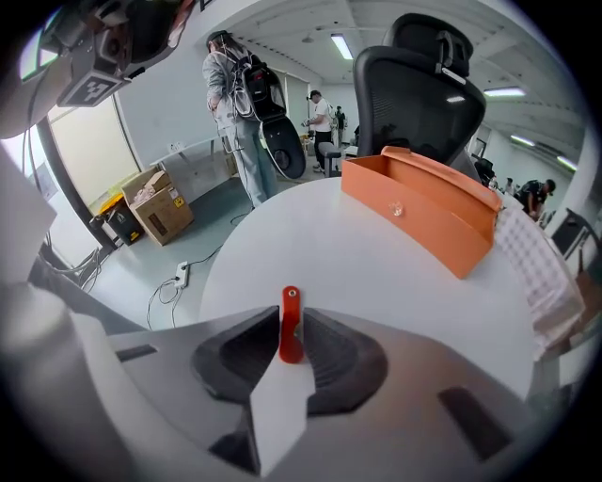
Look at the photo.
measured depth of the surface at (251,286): 135 mm
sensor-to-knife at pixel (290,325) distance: 107 mm
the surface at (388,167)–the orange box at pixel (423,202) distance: 186 mm
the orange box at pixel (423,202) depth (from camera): 130 mm
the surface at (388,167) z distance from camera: 260 mm
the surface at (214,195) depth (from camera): 1882 mm
